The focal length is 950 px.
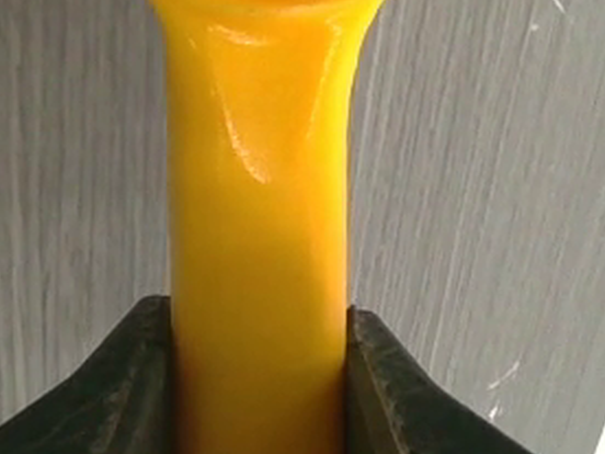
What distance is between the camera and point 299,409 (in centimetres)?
11.9

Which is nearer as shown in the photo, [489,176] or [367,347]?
[367,347]

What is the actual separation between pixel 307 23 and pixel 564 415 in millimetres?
333

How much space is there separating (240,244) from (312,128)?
1.7cm

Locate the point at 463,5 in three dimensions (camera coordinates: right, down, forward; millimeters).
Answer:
(40, -55, 237)

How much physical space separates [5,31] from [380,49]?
96mm

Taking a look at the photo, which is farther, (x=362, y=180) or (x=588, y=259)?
(x=588, y=259)

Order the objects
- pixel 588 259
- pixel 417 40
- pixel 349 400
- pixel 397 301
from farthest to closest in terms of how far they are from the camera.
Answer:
pixel 588 259 → pixel 397 301 → pixel 417 40 → pixel 349 400

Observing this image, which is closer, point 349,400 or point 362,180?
point 349,400

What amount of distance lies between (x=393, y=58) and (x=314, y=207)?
119 millimetres

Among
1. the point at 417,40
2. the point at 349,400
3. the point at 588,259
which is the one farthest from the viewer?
the point at 588,259

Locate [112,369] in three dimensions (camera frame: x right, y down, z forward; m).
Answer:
(-0.022, 0.017, 0.112)

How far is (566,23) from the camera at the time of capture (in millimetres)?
274

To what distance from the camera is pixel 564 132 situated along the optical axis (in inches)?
11.88

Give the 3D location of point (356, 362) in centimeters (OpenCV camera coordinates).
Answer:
(0.7, 1.7, 11.7)

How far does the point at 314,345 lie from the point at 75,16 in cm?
7.8

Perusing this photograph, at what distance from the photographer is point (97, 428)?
9.3 cm

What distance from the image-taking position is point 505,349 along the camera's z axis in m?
0.34

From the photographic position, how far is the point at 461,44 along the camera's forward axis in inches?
9.61

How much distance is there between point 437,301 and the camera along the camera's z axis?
29.1 centimetres

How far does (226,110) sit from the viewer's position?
113 millimetres

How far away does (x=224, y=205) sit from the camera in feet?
0.38

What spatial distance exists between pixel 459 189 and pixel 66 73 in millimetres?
138
